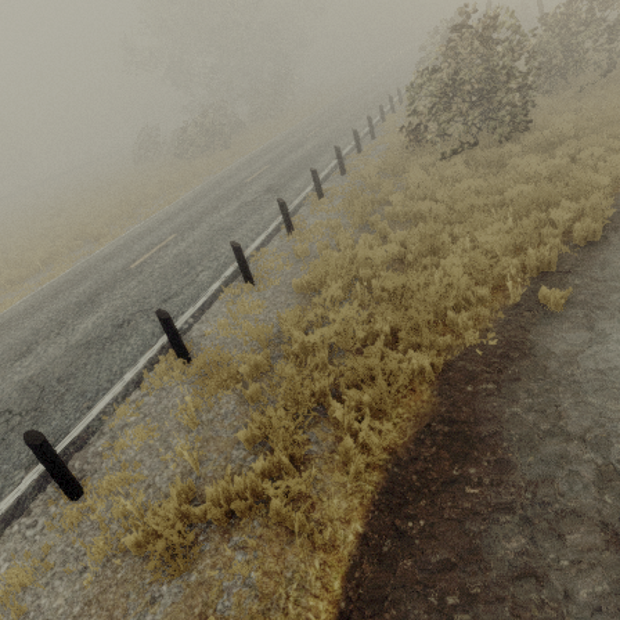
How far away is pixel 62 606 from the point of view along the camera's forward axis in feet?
14.2

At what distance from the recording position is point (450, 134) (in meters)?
14.2

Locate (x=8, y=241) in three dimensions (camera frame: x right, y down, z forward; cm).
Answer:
(-1531, -351, 2165)

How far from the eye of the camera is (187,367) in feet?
24.2

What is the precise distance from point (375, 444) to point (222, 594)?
2.10 metres

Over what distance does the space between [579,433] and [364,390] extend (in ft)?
7.24

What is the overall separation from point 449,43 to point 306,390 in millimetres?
12113

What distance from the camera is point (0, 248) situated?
72.1ft

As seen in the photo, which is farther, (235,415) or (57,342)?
(57,342)

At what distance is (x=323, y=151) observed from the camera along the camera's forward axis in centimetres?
1897

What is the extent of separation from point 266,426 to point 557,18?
17.9 meters

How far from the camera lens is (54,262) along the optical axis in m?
16.3

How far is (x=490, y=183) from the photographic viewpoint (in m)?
10.2

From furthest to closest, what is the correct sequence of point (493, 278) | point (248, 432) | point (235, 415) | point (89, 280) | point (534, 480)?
point (89, 280) > point (493, 278) > point (235, 415) > point (248, 432) > point (534, 480)

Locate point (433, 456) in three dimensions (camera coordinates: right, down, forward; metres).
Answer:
(1.32, 1.55, 4.92)

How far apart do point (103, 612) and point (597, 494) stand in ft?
15.2

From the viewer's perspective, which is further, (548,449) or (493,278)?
(493,278)

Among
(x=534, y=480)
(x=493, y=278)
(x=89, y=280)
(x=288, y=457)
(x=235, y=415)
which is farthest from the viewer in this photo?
(x=89, y=280)

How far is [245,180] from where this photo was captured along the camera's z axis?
18.0 metres

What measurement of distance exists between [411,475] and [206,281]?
6.60m
